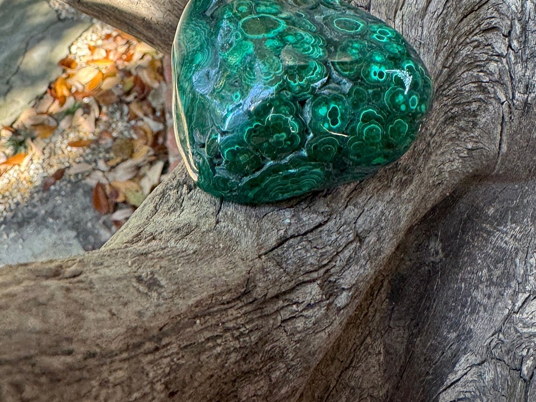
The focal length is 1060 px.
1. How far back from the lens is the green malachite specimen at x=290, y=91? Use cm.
37.4 centimeters.
